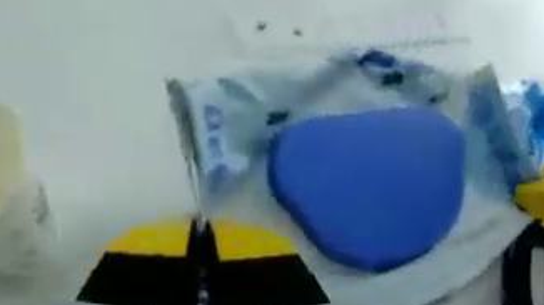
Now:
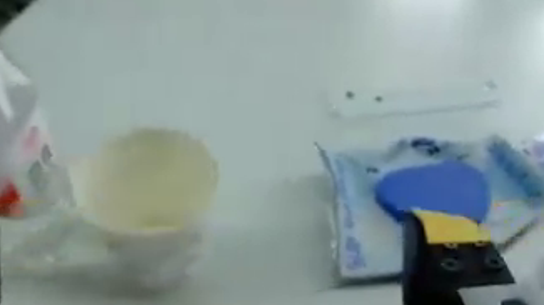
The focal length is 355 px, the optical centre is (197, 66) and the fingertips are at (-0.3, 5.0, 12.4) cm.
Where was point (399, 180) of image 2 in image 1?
[303, 139]
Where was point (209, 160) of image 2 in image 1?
[20, 132]
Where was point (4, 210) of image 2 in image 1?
out of view
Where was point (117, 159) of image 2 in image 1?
out of view
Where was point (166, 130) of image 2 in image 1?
out of view
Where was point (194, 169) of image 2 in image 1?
out of view
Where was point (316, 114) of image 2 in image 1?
[215, 50]
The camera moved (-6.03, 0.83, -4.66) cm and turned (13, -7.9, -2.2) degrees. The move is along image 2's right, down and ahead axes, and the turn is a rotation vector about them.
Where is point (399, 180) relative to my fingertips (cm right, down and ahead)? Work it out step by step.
In image 1: (303, 139)
Lens distortion: too large to triangulate
Depth by eye ~ 22.4 cm
Right of the camera ~ 15.1 cm
Down from the camera ~ 8.5 cm
From the fingertips = (right, down, depth) - fingertips = (15.1, 8.5, 22.4) - (-0.3, 5.0, 12.4) = (15.4, 3.5, 10.0) cm
Between the fingers? no
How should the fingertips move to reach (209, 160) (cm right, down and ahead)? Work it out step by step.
In image 1: (20, 132)
Lens distortion: too large to triangulate
Depth by eye ~ 16.8 cm
Right of the camera ~ 0.6 cm
Down from the camera ~ 4.6 cm
From the fingertips = (right, down, depth) - fingertips = (0.6, 4.6, 16.8) - (-0.3, 5.0, 12.4) = (0.9, -0.4, 4.4) cm
Between the fingers? no
